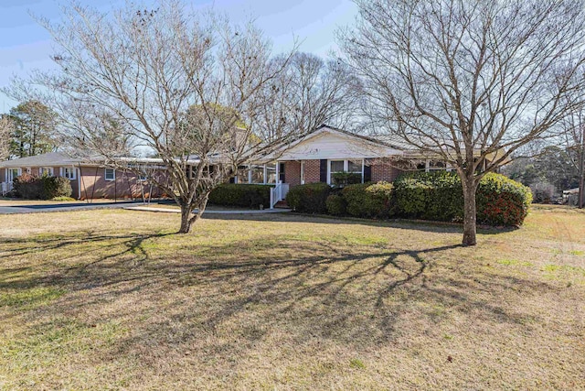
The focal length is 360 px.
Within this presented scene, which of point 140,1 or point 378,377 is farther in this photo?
point 140,1

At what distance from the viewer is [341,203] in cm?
1431

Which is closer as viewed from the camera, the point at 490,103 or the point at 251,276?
the point at 251,276

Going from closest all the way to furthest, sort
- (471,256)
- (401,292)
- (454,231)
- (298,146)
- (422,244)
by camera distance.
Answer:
(401,292) → (471,256) → (422,244) → (454,231) → (298,146)

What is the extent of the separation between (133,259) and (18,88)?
4.10m

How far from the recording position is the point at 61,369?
288 cm

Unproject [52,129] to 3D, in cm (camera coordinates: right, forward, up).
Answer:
(-499, 758, 137)

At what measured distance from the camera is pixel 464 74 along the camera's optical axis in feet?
26.7

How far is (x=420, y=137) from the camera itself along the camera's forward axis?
8633 millimetres

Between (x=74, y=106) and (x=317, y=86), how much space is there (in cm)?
1612

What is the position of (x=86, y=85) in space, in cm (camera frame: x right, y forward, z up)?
(-413, 731, 220)

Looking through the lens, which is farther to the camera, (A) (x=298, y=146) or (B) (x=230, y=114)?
(A) (x=298, y=146)

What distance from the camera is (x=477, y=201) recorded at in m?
11.6

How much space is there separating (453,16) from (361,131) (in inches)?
147

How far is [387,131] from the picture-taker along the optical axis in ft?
29.3

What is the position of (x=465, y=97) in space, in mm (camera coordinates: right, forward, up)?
(3889, 8180, 2196)

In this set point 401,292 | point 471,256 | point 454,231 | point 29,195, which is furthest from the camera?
point 29,195

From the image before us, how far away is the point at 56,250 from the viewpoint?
7.29 meters

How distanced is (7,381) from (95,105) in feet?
20.3

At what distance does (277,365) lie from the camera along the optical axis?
299cm

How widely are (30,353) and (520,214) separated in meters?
12.3

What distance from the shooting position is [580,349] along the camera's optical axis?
3.35m

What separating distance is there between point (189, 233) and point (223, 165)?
2.04 meters
